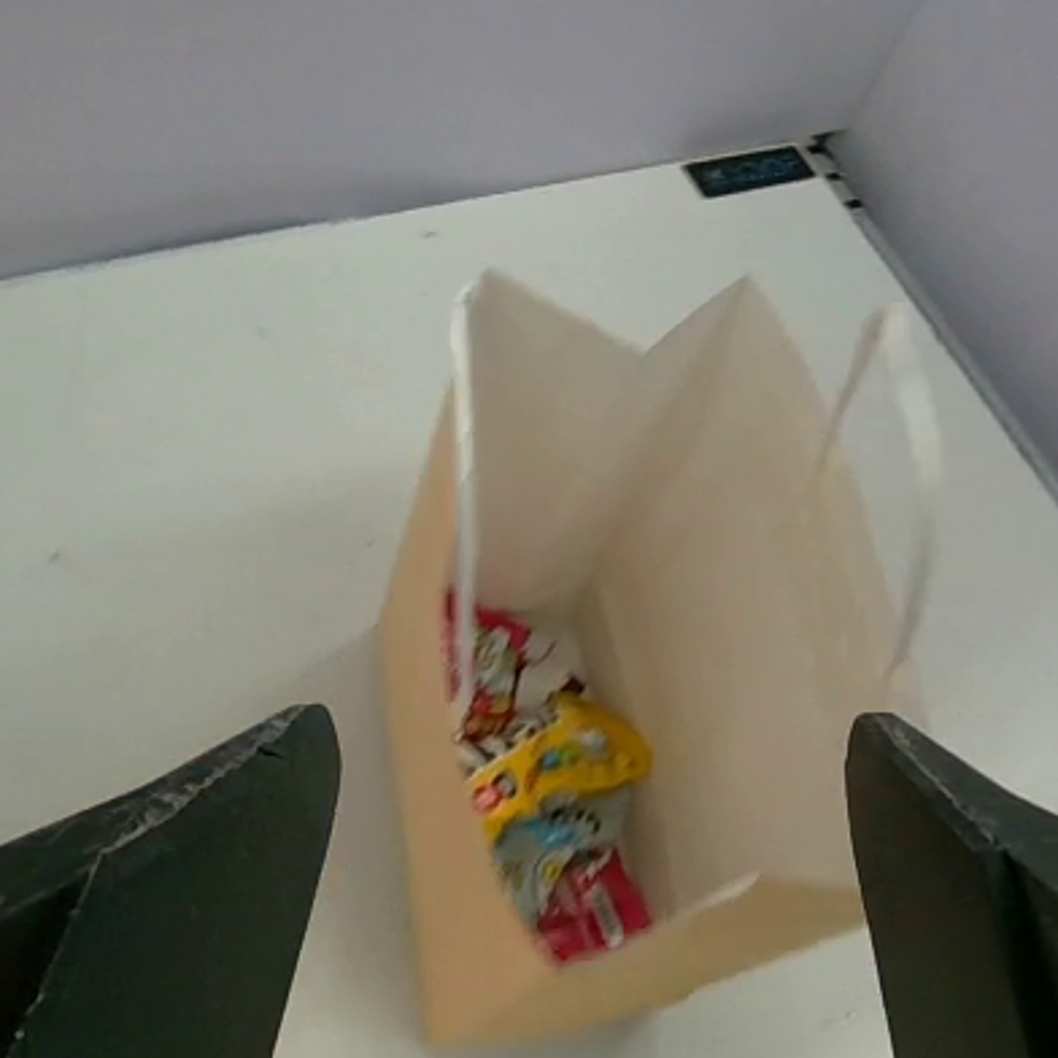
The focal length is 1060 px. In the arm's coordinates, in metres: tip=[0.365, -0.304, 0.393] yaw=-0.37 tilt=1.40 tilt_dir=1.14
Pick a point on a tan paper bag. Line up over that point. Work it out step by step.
Tan paper bag: pixel (659, 497)
Going straight down, the gripper lands at: (347, 1047)
Offset right in the image ~ 0.084 m
Offset up in the image ~ 0.192 m
Image right, in the arm's axes = (cos(yaw), sin(yaw)) = (cos(-0.37), sin(-0.37)) = (0.932, -0.362)
Image up, in the arm's axes = (-sin(yaw), cos(yaw)) = (0.362, 0.932)
Move = offset right * image right + offset up * image up = 0.084 * (0.932, -0.362) + 0.192 * (0.362, 0.932) = (0.148, 0.149) m
New position = tip + move = (0.365, -0.304) + (0.148, 0.149) = (0.513, -0.155) m
Distance to move = sqrt(0.148**2 + 0.149**2) = 0.210 m
Lined up already (within 0.02 m)? 0.210 >= 0.02, so no
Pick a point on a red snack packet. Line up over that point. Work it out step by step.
Red snack packet: pixel (595, 913)
Going straight down, the gripper lands at: (347, 1047)
Offset right in the image ~ 0.102 m
Offset up in the image ~ 0.059 m
Image right, in the arm's axes = (cos(yaw), sin(yaw)) = (cos(-0.37), sin(-0.37)) = (0.932, -0.362)
Image up, in the arm's axes = (-sin(yaw), cos(yaw)) = (0.362, 0.932)
Move = offset right * image right + offset up * image up = 0.102 * (0.932, -0.362) + 0.059 * (0.362, 0.932) = (0.116, 0.018) m
New position = tip + move = (0.365, -0.304) + (0.116, 0.018) = (0.481, -0.286) m
Distance to move = sqrt(0.116**2 + 0.018**2) = 0.117 m
Lined up already (within 0.02 m)? 0.117 >= 0.02, so no
